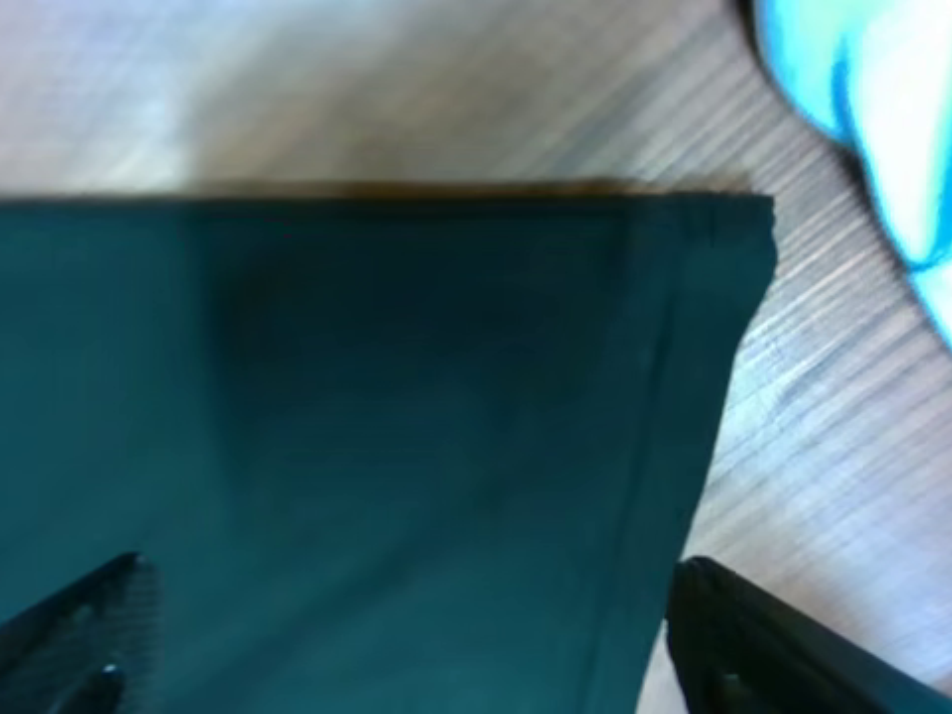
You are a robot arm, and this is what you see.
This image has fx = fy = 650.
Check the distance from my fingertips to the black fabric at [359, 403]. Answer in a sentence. Distance from the claw tips to the black fabric at [359, 403] is estimated at 8.2 cm.
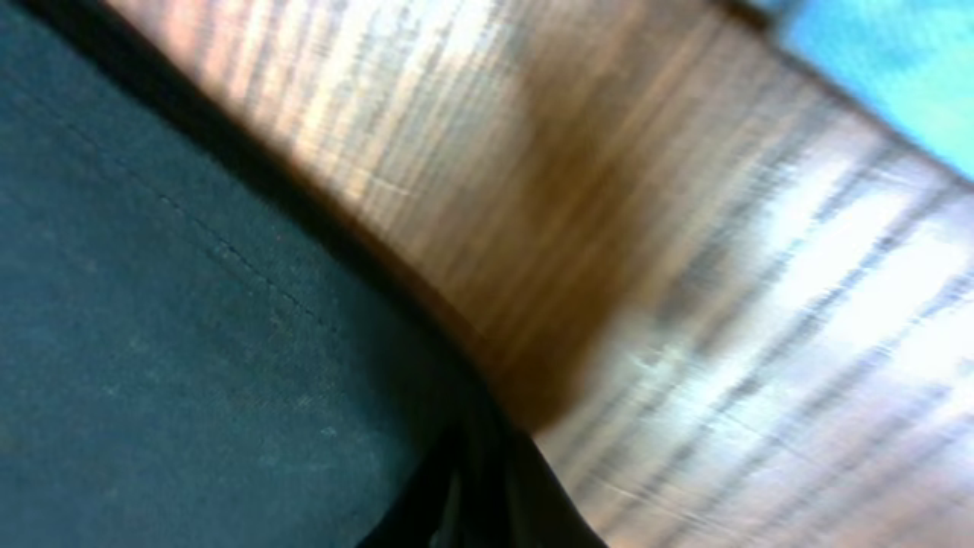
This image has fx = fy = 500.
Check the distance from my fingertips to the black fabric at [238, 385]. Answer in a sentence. Distance from the claw tips to the black fabric at [238, 385] is estimated at 5.2 cm.
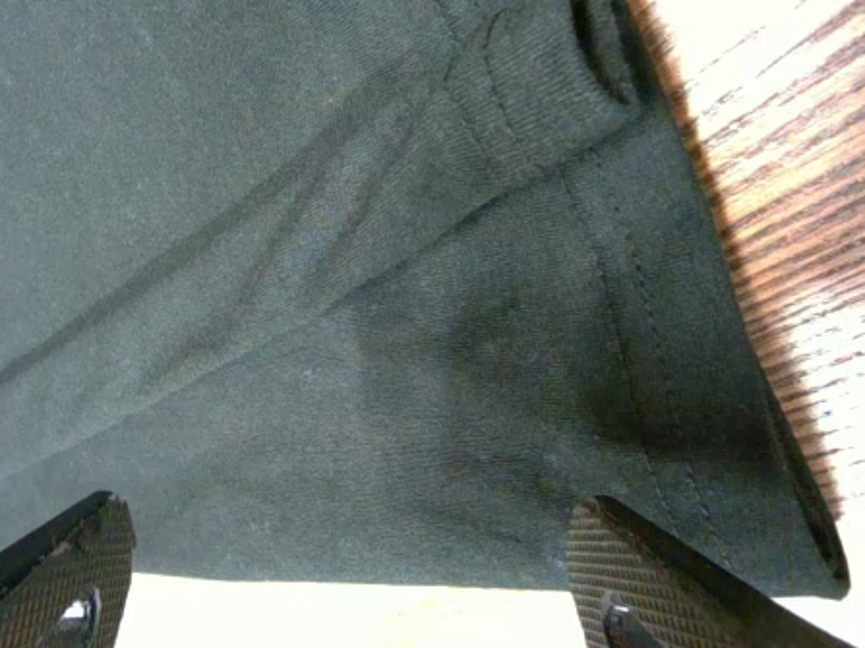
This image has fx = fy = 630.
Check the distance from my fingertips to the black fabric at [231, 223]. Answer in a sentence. Distance from the claw tips to the black fabric at [231, 223] is estimated at 8.6 cm.
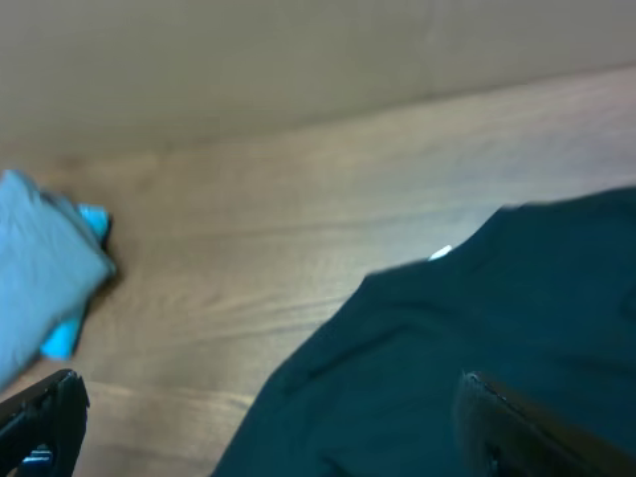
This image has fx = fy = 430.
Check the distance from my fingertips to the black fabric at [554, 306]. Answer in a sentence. Distance from the claw tips to the black fabric at [554, 306] is estimated at 42.1 cm.
